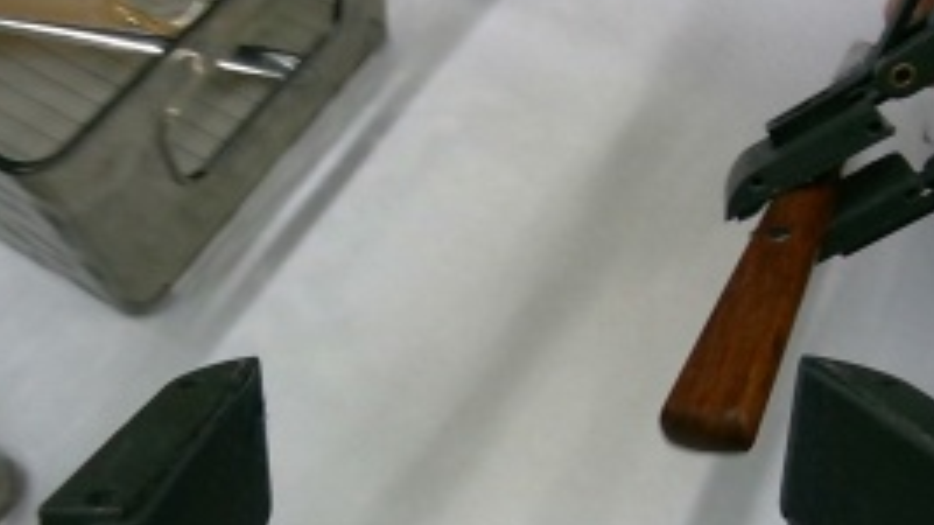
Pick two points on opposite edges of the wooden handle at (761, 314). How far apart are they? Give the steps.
Physical size ≈ 1.4 cm
Opposite edges: (718, 300), (791, 324)
Size in pixels = √((791 - 718)² + (324 - 300)²) = 77 px
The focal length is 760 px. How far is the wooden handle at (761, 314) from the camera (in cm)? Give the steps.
Distance from the camera = focal length · physical size / size in pixels = 760 · 1.4 / 77 = 13.8 cm
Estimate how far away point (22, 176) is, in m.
0.17
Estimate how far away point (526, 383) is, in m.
0.24
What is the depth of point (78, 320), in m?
0.24
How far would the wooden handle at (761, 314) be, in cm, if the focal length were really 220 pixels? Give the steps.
Distance from the camera = focal length · physical size / size in pixels = 220 · 1.4 / 77 = 4.0 cm
